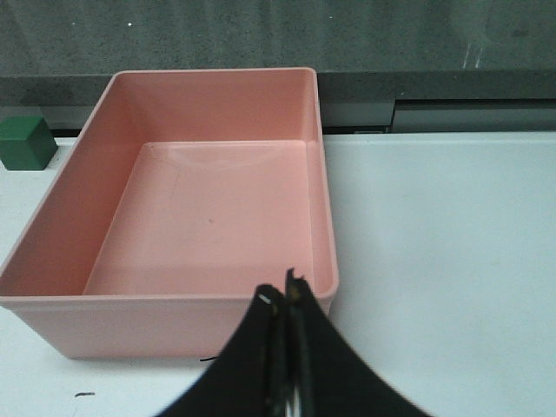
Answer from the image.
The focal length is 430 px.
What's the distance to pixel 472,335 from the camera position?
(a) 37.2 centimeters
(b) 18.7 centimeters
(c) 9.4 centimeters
(a) 37.2 centimeters
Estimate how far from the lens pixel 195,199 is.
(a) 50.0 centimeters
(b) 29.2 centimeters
(a) 50.0 centimeters
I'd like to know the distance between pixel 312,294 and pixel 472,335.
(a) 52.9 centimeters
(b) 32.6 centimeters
(b) 32.6 centimeters
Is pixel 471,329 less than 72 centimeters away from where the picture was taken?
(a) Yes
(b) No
(a) Yes
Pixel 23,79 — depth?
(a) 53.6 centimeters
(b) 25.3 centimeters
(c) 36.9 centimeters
(a) 53.6 centimeters
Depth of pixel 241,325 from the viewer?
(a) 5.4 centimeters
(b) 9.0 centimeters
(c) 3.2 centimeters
(b) 9.0 centimeters
